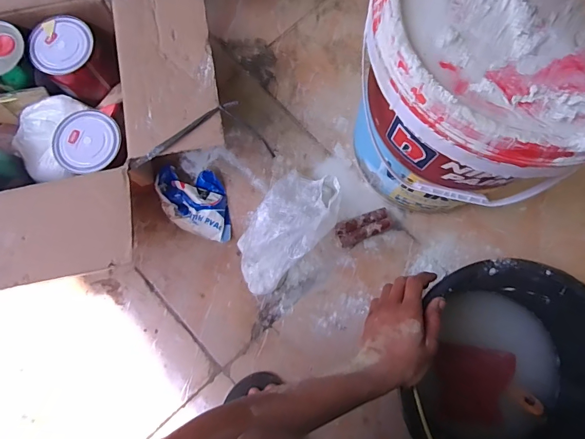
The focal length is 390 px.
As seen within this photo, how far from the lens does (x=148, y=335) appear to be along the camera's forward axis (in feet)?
2.23

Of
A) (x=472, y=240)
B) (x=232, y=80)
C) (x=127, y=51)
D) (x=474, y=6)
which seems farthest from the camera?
(x=232, y=80)

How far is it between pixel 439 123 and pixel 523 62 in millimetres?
105

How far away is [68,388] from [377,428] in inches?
20.94

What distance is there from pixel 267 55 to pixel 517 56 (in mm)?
507

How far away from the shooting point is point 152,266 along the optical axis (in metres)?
0.70

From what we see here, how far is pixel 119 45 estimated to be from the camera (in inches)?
24.16

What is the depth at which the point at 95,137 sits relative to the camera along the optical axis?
608 mm

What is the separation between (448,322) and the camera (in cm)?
60.3

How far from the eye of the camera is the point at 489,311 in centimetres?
60.2

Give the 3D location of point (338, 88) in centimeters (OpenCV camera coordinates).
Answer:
(8.8, -25.2, 75.0)

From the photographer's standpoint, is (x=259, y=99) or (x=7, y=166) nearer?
(x=7, y=166)

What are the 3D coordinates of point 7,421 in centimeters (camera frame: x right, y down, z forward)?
(-48.2, 34.1, 65.9)

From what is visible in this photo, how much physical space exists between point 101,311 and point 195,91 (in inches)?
16.41

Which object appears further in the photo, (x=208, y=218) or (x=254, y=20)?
(x=254, y=20)

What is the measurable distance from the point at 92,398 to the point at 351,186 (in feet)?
1.92

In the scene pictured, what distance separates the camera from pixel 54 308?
0.69m

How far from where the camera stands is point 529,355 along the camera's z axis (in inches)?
23.10

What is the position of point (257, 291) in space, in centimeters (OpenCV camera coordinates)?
(-5.9, 12.1, 65.9)

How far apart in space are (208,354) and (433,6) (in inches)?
23.65

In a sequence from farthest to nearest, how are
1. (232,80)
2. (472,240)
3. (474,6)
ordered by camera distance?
(232,80)
(472,240)
(474,6)

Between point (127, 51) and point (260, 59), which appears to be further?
point (260, 59)

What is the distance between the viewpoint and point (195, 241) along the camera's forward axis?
0.70m
